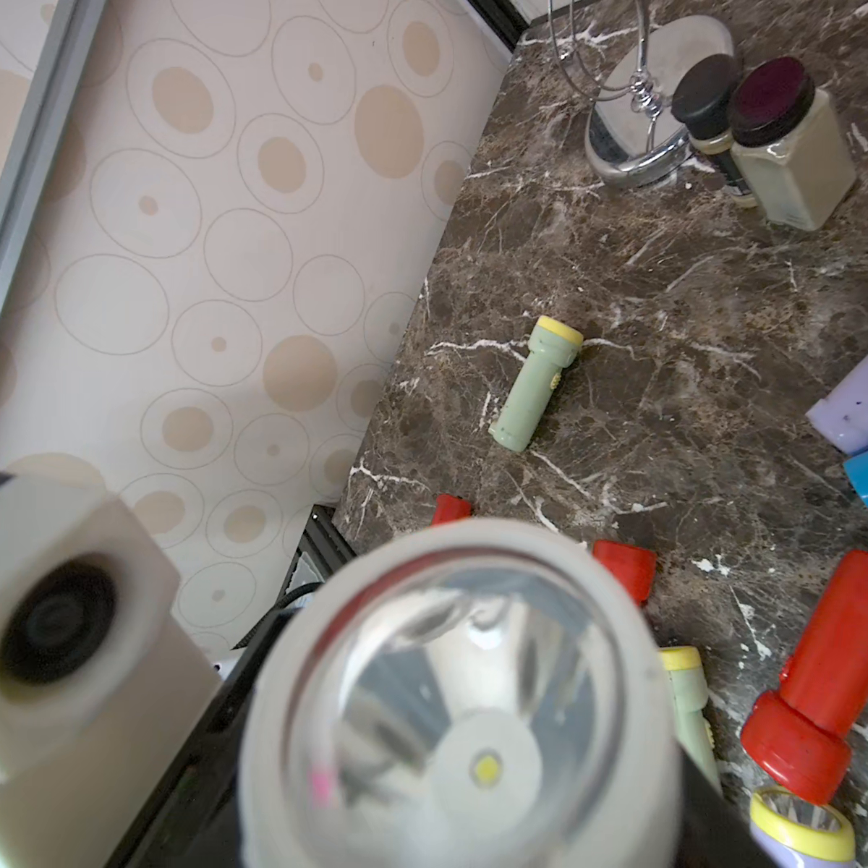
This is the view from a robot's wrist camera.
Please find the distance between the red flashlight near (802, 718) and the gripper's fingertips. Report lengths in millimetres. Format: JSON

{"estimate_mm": 250}

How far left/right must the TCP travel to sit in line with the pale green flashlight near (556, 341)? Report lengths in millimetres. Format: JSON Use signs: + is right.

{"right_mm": 71}

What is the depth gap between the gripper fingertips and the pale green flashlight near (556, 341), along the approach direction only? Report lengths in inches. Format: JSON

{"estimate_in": 14.3}

